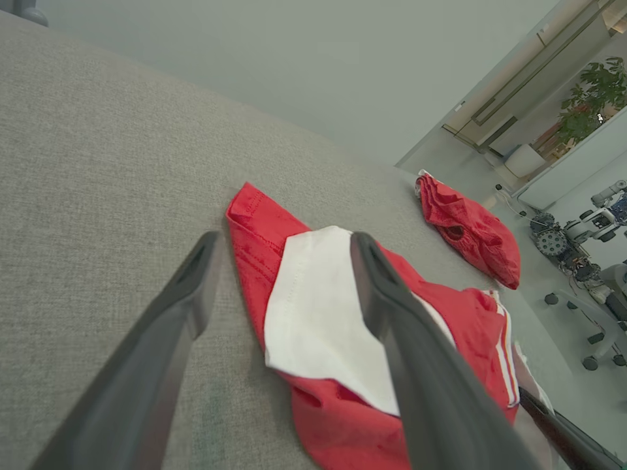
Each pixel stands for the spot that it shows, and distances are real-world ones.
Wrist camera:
Operator: Please determine how far apart pixel column 624, row 37 and pixel column 600, row 341 are.
Robot: ~343 cm
Operator: If you stretched a string from pixel column 471, row 261 straight to pixel column 569, row 53, how long would it be?
Robot: ~403 cm
Operator: which of pixel column 276, row 249 and pixel column 624, row 37 does the camera see from farther away
Robot: pixel column 624, row 37
Operator: Please tell me whether pixel column 569, row 53 or pixel column 471, row 261 is farther from the camera.
Robot: pixel column 569, row 53
Operator: Compute the depth difference, pixel column 526, row 98 minus pixel column 570, row 257.
Robot: ~111 cm
